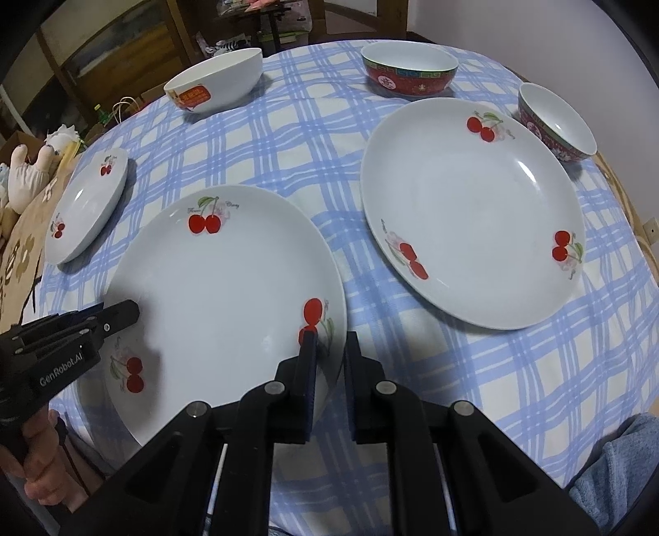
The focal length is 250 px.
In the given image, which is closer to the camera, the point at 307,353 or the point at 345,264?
the point at 307,353

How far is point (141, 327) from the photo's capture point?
0.153 m

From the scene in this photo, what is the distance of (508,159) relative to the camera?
0.545 ft

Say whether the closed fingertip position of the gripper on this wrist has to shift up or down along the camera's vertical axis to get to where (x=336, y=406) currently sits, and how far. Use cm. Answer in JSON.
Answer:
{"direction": "down", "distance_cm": 4.2}

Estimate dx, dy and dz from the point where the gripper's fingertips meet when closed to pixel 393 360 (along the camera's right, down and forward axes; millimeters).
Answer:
(37, 14, 9)

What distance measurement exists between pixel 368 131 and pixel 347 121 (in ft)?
0.074

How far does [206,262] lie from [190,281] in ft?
0.062

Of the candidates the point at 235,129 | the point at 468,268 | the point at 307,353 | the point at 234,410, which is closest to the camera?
the point at 234,410

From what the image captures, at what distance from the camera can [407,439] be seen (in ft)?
0.178

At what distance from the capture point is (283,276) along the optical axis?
15.4cm

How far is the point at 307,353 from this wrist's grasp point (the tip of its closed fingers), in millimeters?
31

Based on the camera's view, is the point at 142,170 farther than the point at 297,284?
Yes

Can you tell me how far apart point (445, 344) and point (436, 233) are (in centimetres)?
7.5

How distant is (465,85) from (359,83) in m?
0.146

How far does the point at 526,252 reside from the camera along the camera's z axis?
149 millimetres

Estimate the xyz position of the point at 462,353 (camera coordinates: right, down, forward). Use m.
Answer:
(0.082, 0.049, 0.134)

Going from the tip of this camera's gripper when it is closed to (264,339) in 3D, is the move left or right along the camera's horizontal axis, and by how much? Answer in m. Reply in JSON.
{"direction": "left", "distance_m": 0.040}

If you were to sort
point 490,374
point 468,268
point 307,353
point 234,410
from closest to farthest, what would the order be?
point 234,410, point 307,353, point 490,374, point 468,268

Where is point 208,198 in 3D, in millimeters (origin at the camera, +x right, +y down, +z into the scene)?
(-87, -54, 164)

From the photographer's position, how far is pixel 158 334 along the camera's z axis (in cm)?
15.4

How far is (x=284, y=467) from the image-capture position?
0.405ft

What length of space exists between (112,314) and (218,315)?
82 mm

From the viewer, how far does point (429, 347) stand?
5.41 inches

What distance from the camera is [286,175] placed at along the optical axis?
0.193 metres

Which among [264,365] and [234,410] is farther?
[264,365]

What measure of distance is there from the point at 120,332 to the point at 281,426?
0.165 meters

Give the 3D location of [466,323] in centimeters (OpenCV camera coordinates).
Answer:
(8.7, 3.2, 14.2)
